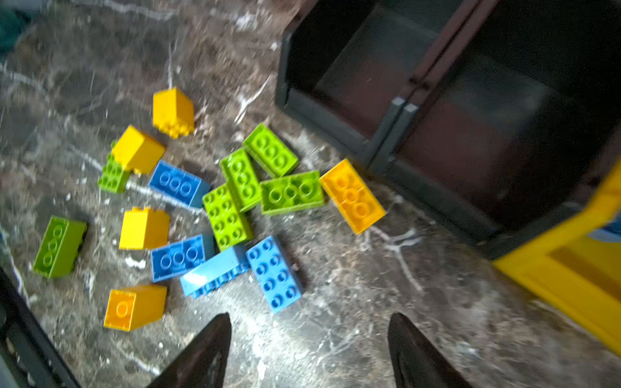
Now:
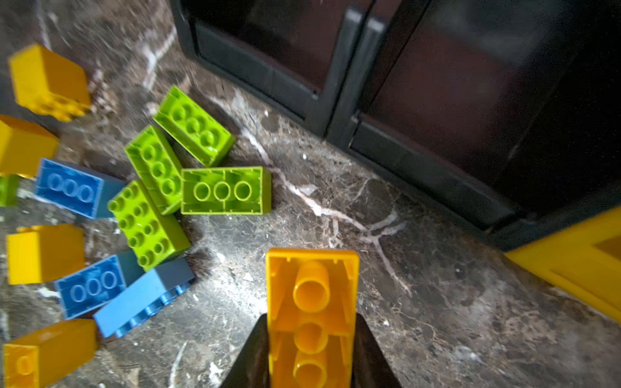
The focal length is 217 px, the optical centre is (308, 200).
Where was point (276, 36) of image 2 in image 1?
[335, 98]
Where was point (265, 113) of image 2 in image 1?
[321, 148]
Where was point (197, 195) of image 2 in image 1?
[271, 198]
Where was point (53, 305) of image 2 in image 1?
[134, 272]
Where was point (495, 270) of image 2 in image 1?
[489, 282]
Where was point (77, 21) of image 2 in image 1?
[195, 73]
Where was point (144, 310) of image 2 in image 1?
[217, 279]
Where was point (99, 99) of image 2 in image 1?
[200, 125]
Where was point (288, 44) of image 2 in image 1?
[343, 104]
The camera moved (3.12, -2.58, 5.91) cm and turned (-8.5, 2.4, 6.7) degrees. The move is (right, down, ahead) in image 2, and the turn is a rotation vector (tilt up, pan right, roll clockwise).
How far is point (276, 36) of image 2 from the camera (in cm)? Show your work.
In image 1: (335, 98)
Lens distortion: small, but non-square pixels can throw off triangulation
Depth by eye ≈ 17.2 cm
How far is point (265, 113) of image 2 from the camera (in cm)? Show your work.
In image 1: (321, 148)
Lens distortion: small
With the camera's turn undone = (321, 148) rotated by (8.5, -2.4, -6.7) degrees = (304, 112)
Parallax in x = 304 - 265 = 39 px
Pixels from centre = 304 - 308 = -4 px
Depth = (focal length × move right - pixels from centre × move ahead) / parallax = (217 × 3.12 - (-4) × 5.91) / 39 = (677.04 - (-23.64)) / 39 = 700.68 / 39 = 18.0 cm
